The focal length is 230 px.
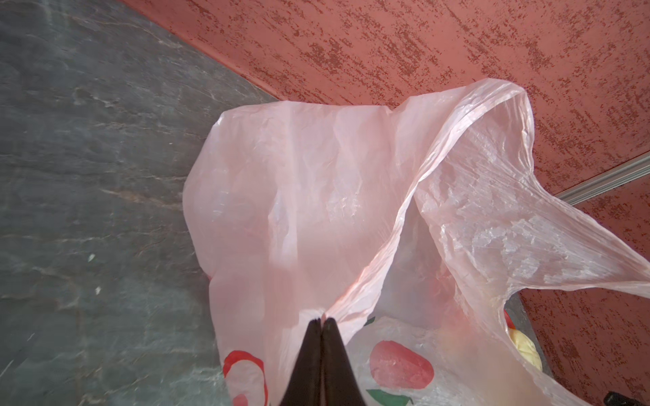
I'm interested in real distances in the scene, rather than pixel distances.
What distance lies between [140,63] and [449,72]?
0.522 metres

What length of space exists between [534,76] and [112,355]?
2.319ft

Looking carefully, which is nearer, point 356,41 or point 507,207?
point 507,207

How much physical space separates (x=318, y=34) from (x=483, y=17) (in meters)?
0.272

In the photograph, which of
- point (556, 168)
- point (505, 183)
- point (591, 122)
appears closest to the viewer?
point (505, 183)

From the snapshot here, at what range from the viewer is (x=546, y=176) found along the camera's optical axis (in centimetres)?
61.7

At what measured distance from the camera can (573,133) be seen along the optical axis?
0.519 meters

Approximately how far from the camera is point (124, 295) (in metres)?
0.203

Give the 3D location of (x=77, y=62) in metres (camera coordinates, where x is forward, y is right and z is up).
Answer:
(0.282, -0.304, 0.161)

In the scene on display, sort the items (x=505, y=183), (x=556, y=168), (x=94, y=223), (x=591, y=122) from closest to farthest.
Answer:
1. (x=505, y=183)
2. (x=94, y=223)
3. (x=591, y=122)
4. (x=556, y=168)

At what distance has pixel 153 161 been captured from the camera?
27.5 cm

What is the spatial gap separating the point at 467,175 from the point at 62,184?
37.5 centimetres

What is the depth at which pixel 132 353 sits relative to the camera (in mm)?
189

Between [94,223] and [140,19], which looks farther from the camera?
[140,19]

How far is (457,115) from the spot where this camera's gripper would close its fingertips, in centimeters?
15.0

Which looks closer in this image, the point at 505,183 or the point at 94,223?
the point at 505,183

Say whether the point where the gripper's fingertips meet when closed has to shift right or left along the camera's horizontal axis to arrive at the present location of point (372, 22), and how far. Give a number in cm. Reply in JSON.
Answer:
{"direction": "right", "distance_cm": 8.6}

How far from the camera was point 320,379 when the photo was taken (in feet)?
0.230

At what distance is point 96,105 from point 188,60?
17.2 centimetres

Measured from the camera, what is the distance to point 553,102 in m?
0.468

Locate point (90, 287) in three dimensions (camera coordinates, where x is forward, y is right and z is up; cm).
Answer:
(19.4, -19.7, -6.8)

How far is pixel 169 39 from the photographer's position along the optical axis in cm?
38.7

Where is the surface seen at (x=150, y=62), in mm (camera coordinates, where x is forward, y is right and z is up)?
(344, -259, 197)

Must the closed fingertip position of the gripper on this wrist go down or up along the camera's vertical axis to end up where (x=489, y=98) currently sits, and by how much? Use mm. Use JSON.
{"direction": "up", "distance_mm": 118}

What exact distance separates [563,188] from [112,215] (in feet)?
3.262

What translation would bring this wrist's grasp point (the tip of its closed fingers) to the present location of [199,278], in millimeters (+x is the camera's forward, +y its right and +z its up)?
(146, -128, -24)

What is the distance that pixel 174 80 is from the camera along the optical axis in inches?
13.79
